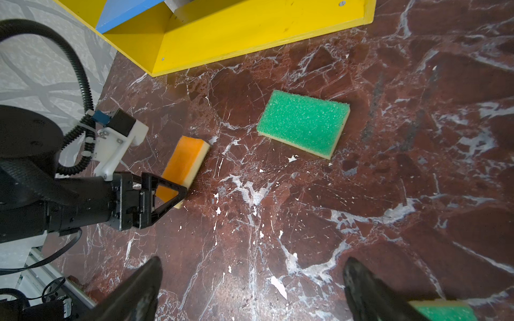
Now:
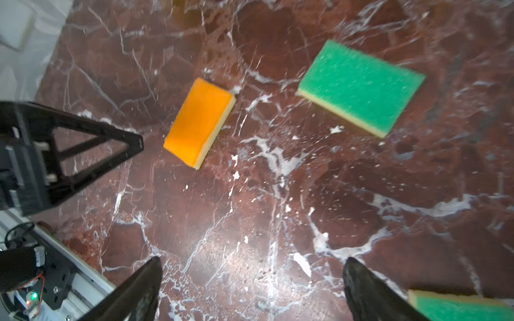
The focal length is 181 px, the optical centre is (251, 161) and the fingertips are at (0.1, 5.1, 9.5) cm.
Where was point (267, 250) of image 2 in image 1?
[247, 277]
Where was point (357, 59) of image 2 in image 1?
[297, 100]
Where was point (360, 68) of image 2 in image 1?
[299, 107]
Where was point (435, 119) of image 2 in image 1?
[370, 136]
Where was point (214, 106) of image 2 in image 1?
[191, 153]
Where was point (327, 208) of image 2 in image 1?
[293, 229]
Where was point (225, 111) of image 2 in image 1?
[198, 155]
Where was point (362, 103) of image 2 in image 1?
[304, 134]
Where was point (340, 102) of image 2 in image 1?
[288, 136]
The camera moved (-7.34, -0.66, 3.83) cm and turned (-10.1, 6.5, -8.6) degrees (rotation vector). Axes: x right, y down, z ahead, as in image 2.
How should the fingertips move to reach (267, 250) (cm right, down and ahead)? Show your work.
Match in image 1: (247, 277)
Lens distortion: small
Without the rotation = (247, 277) rotated by (10.1, -6.5, 8.6) degrees = (214, 234)
Shift in x = 214 - 267 = -53 px
Pixels from centre = 214 - 251 = -37 px
Depth = (focal length * move right - pixels from centre * move ahead) / shift = (181 * (-7.34) - (-37) * 3.83) / (-53) = (-1328.54 - (-141.71)) / (-53) = -1186.83 / (-53) = 22.4 cm
Right of the camera ≈ 2.0 cm
Down from the camera ≈ 10.3 cm
Offset = (right, down, depth) - fingertips = (2.0, 10.3, 22.4) - (0.1, 5.1, 9.5) = (1.9, 5.2, 12.9) cm
If I closed now, would that point be between the fingertips? no
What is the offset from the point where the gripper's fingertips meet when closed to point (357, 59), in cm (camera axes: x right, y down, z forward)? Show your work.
Match in image 1: (297, 100)
Lens distortion: small
Without the rotation = (297, 100) rotated by (10.1, -6.5, 8.6) degrees = (290, 71)
Shift in x = 290 - 357 = -67 px
Pixels from centre = 290 - 251 = 39 px
Depth = (focal length * move right - pixels from centre * move ahead) / shift = (181 * (-7.34) - 39 * 3.83) / (-67) = (-1328.54 - 149.37) / (-67) = -1477.91 / (-67) = 22.1 cm
Right of the camera ≈ 13.0 cm
Down from the camera ≈ -11.7 cm
Offset = (right, down, depth) - fingertips = (13.0, -11.7, 22.1) - (0.1, 5.1, 9.5) = (12.9, -16.8, 12.6) cm
If I closed now, would that point be between the fingertips? no
